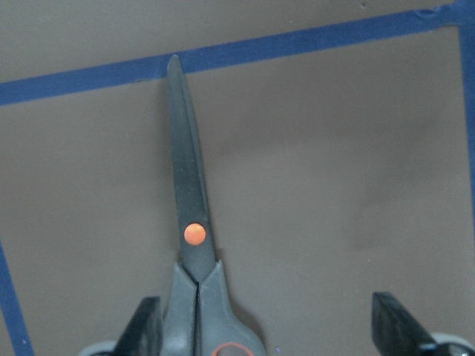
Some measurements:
- Is the tool tip left of the scissors? Write 1 for yes and 0 for no.
- 0
- gripper has to go left to reach the blade seen at x=198, y=257? Write 1 for yes and 0 for no.
- 1
- How far does the camera sit from the scissors? Give it in inches. Round it.
- 7 inches
